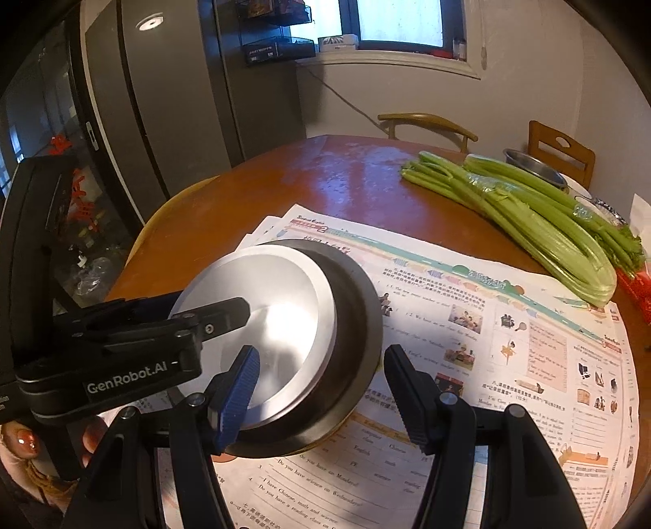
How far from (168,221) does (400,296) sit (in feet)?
1.314

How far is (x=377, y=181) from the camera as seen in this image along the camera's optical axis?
0.395m

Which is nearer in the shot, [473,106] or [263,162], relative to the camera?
[263,162]

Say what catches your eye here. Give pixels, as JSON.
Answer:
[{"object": "small steel bowl", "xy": [537, 167]}]

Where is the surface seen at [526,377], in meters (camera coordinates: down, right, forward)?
(0.082, 0.180, 0.154)

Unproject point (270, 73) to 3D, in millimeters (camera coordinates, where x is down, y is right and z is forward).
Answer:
(-908, -225, 773)

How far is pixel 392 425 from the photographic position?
0.154 metres

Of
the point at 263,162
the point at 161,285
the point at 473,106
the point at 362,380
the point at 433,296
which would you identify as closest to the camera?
the point at 362,380

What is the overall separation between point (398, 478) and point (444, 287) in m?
0.180

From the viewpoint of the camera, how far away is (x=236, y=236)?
1.046 feet

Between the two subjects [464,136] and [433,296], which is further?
[464,136]

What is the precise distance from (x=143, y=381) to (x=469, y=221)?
386 millimetres

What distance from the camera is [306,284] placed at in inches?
5.39

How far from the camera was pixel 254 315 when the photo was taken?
0.164 m

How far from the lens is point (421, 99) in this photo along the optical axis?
89.6cm

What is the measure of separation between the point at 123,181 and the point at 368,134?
1449 mm

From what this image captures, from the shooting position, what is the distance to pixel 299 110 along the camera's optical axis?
1088 millimetres

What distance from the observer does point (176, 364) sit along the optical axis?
0.268 ft
